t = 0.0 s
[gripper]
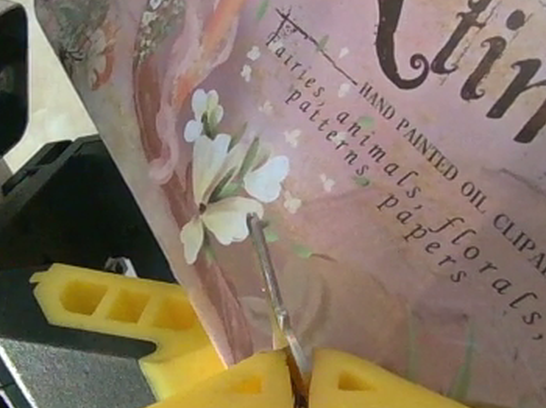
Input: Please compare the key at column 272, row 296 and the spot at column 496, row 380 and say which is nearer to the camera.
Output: The spot at column 496, row 380, I think.
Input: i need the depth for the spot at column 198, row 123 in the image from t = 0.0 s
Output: Around 13.1 centimetres.
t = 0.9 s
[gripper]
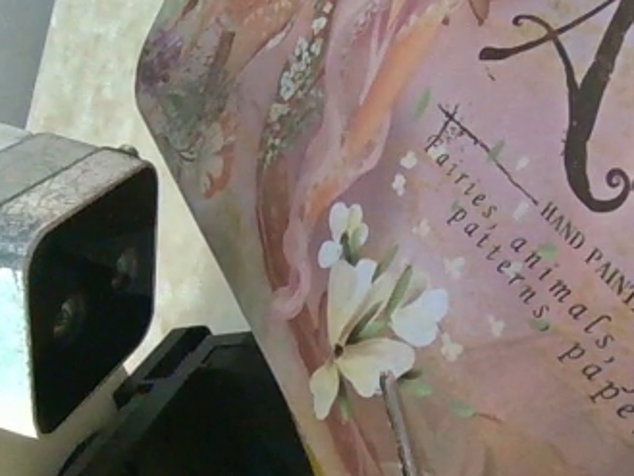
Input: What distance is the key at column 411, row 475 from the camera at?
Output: About 10.9 centimetres from the camera.
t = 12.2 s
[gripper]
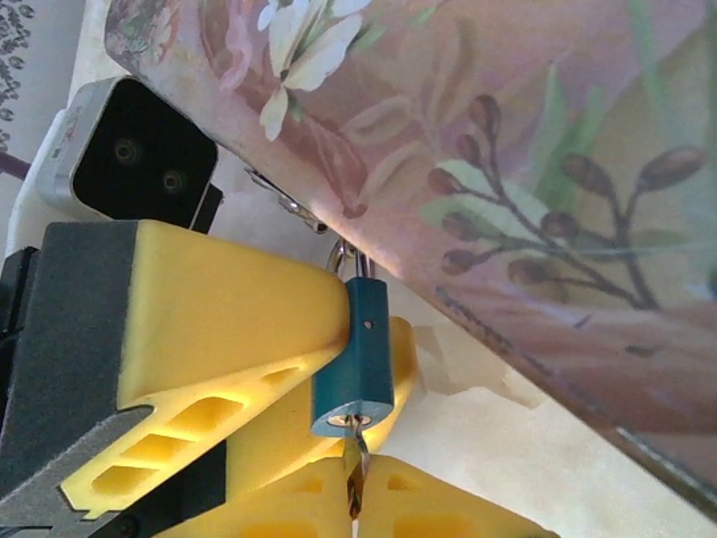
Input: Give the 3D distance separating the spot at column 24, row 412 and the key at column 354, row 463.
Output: approx 5.6 centimetres
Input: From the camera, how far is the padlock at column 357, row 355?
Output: Somewhere near 9.3 centimetres.
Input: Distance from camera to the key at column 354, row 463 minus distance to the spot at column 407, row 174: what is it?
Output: Approximately 2.1 centimetres.
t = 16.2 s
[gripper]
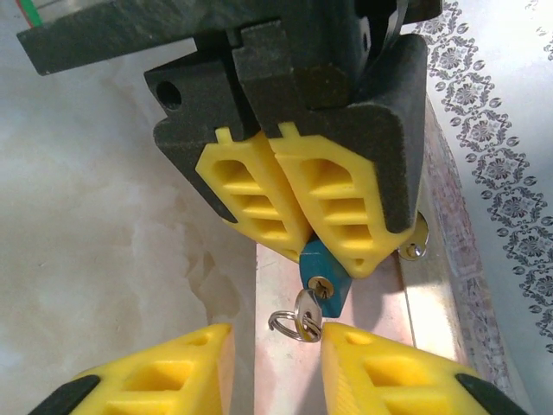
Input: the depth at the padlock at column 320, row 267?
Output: It's roughly 9.7 centimetres from the lens.
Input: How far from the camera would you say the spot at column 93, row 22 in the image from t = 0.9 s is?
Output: It's about 51.5 centimetres away.
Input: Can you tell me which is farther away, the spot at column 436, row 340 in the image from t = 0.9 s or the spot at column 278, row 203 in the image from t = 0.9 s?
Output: Farther: the spot at column 278, row 203 in the image from t = 0.9 s
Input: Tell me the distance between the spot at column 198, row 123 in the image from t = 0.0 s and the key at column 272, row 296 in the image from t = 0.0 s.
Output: The distance is about 4.3 centimetres.
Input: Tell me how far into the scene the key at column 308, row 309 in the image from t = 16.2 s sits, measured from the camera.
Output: About 9.4 centimetres.
